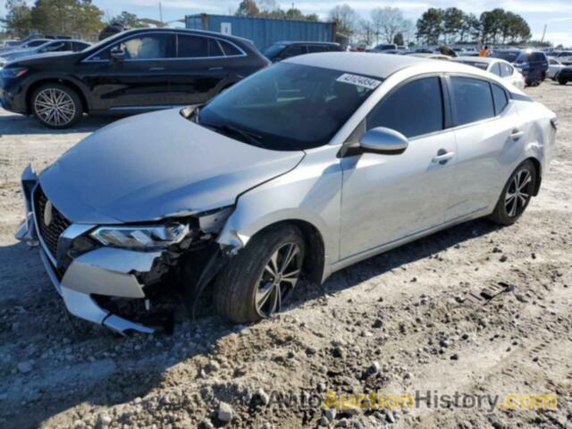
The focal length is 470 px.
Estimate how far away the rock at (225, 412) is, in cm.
237.1
